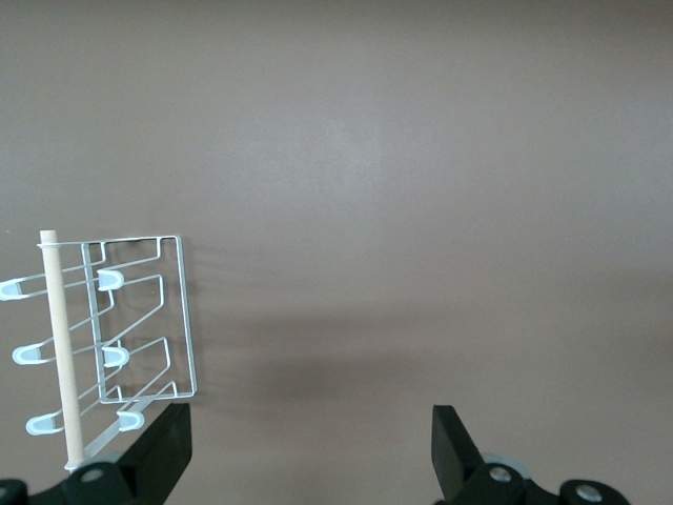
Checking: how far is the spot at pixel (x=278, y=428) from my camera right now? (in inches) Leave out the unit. 23.2
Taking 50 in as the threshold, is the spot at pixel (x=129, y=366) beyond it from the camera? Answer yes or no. no
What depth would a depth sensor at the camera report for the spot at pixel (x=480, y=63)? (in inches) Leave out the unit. 21.3
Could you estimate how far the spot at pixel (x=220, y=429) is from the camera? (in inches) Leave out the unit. 23.2
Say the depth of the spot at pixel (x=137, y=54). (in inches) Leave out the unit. 21.0
